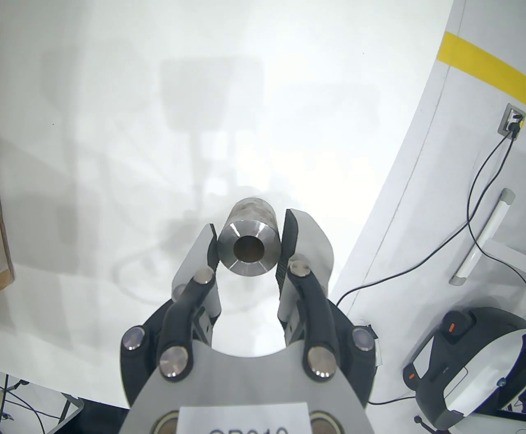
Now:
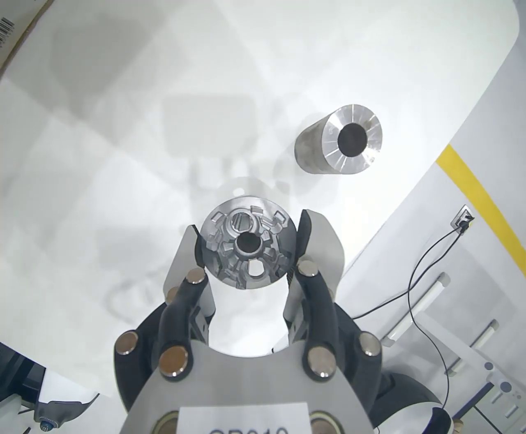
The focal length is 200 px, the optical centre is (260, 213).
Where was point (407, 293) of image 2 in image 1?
[467, 225]
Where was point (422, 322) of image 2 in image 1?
[491, 250]
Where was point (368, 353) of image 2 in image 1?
on the gripper
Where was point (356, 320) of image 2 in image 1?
[415, 270]
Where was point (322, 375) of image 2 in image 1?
on the gripper
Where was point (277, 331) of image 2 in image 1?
hidden
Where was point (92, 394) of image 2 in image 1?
hidden
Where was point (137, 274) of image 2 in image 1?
hidden
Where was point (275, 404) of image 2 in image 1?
on the gripper
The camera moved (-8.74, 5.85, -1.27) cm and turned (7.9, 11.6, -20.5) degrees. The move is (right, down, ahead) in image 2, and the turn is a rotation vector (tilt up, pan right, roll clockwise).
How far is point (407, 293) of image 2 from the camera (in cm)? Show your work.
Match in image 1: (467, 225)
Lens distortion: too large to triangulate
Depth ≈ 91.7 cm
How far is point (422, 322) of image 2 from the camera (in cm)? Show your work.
Match in image 1: (491, 250)
Lens distortion: too large to triangulate
Depth ≈ 94.1 cm
